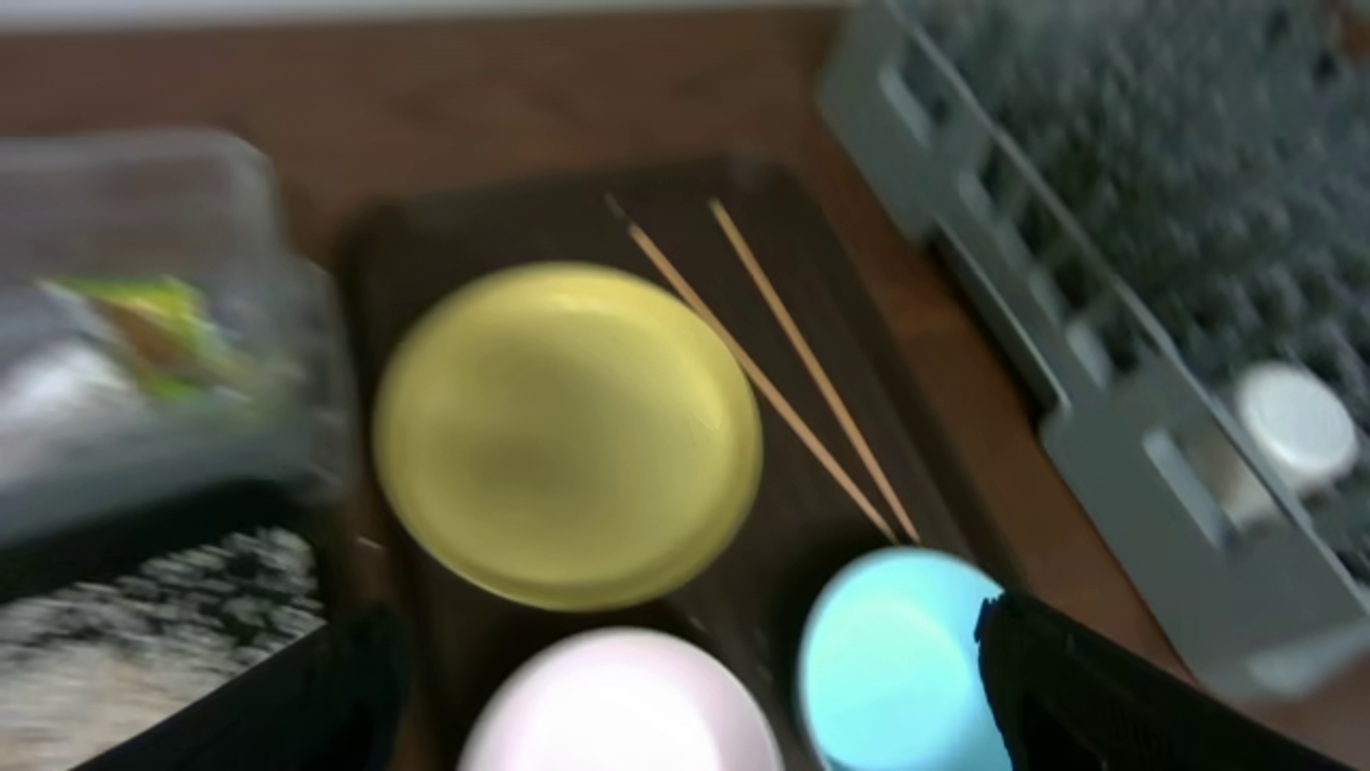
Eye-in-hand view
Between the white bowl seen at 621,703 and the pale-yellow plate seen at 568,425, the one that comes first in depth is the white bowl.
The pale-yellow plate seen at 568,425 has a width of 0.189m.
